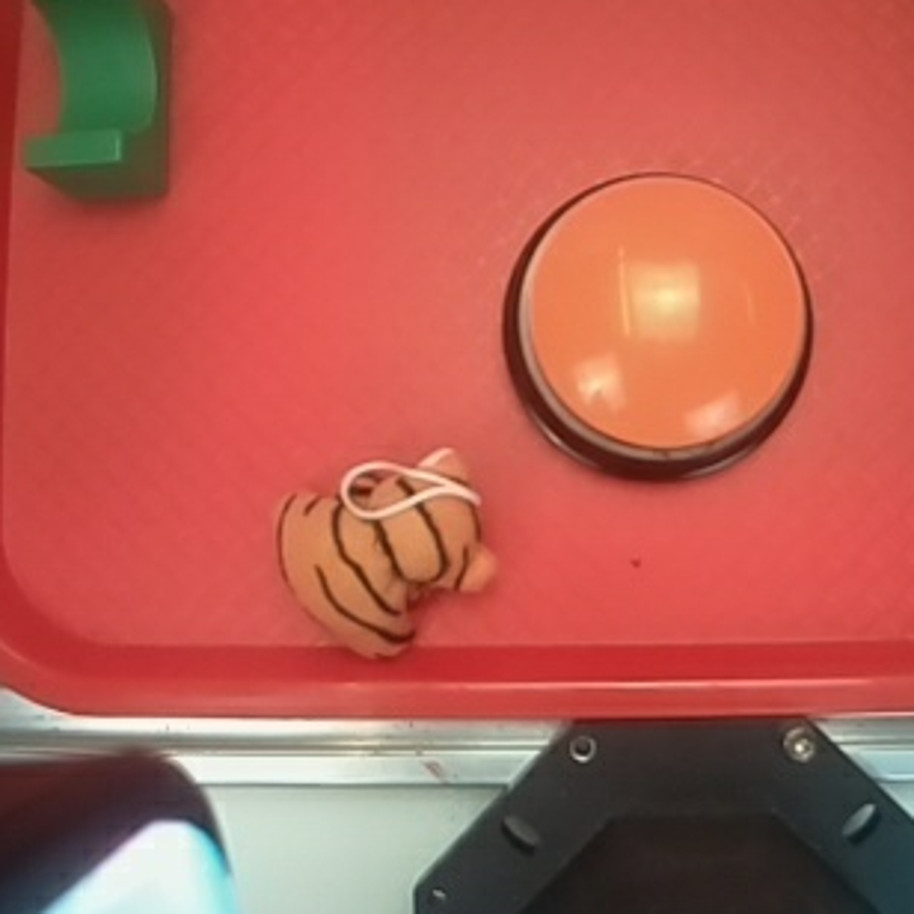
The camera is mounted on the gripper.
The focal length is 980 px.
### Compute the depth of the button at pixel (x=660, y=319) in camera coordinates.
25.8 cm

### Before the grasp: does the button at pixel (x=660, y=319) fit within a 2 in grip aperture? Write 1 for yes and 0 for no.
0

